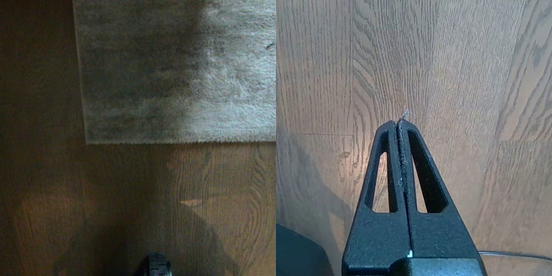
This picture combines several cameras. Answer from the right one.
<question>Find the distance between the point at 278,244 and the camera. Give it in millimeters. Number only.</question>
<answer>434</answer>
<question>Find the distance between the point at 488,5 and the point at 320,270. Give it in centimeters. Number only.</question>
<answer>53.5</answer>
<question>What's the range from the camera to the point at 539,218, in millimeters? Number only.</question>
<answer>571</answer>
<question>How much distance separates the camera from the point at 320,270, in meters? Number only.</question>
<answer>0.481</answer>
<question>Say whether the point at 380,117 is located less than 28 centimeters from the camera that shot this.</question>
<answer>no</answer>
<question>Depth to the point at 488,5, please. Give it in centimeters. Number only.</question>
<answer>40.3</answer>
